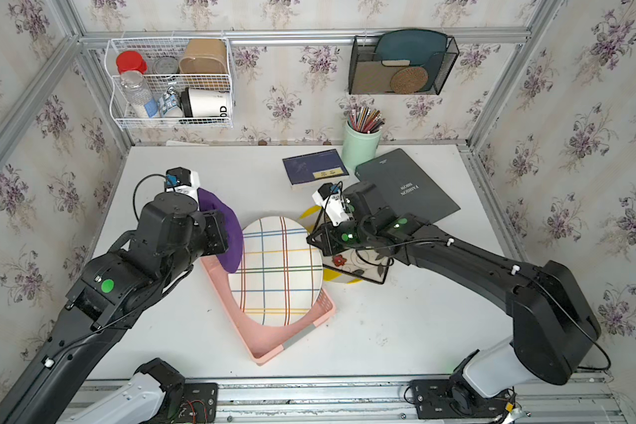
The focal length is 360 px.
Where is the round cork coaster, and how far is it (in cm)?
(407, 80), 99.6 cm
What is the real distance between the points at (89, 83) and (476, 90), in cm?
115.1
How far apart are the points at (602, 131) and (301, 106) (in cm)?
75.5
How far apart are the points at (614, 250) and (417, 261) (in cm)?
50.1
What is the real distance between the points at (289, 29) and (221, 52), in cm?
20.2
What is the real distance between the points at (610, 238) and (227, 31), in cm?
101.4
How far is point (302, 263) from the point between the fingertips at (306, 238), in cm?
5.9
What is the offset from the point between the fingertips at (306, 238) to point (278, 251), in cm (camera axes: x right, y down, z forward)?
-6.5, 3.4, 2.9
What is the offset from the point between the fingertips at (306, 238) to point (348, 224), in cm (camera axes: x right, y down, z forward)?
8.0, -4.5, -9.9
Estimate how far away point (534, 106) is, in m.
0.997
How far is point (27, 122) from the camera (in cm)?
75.1
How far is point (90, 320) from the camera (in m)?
0.404
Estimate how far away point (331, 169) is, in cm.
114.1
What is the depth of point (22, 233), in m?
0.788
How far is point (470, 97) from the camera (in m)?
1.150
